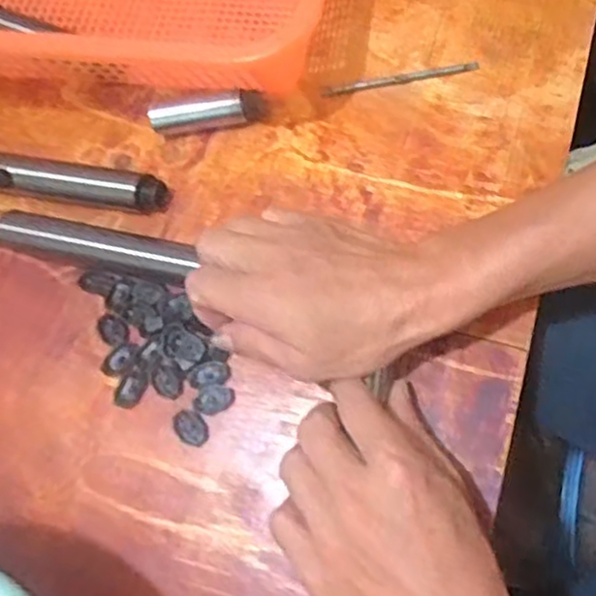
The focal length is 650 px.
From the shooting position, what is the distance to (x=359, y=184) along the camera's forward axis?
45.1 cm

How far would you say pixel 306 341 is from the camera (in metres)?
0.36

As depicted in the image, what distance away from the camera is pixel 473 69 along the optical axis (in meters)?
0.45

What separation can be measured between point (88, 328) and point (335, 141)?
197 millimetres

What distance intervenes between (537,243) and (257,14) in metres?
0.30

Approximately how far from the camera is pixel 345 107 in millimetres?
466

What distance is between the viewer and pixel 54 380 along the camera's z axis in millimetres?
465

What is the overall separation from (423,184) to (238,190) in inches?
5.03

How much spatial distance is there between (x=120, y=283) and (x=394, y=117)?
0.21 meters

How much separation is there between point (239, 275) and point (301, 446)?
0.309 feet

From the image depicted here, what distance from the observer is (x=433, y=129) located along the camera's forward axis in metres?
0.45

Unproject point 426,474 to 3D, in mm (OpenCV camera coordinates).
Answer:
(65, 81, 333)

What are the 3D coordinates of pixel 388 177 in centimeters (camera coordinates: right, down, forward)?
(6.4, -8.4, 44.7)

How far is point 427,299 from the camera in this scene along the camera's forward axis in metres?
0.36

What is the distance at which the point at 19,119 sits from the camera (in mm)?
521

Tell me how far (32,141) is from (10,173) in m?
0.04

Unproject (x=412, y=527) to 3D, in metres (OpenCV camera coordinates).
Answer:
(0.057, 0.102, 0.326)

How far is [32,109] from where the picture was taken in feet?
1.71
